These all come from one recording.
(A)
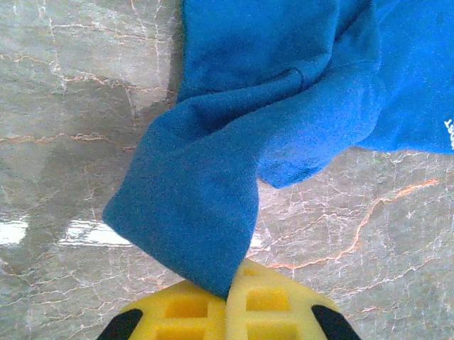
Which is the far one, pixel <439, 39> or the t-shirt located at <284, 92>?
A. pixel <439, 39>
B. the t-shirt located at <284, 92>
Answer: A
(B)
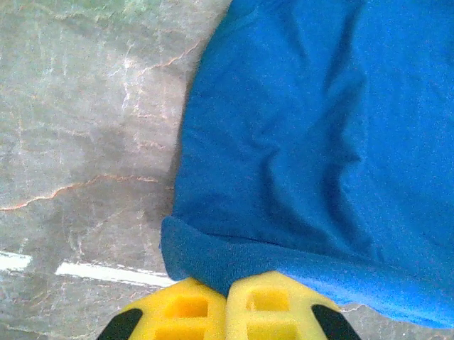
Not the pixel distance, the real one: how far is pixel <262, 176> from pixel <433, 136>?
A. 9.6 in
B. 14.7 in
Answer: A
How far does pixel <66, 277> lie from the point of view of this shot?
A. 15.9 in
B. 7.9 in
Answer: B
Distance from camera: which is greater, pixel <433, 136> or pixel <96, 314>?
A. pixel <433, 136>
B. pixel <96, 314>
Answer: A
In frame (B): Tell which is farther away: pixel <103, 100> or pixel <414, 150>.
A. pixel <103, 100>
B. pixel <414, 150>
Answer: B
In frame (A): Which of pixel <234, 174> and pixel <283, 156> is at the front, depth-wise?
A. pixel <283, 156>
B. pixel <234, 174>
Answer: B
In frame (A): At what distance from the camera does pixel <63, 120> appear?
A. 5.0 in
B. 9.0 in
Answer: A
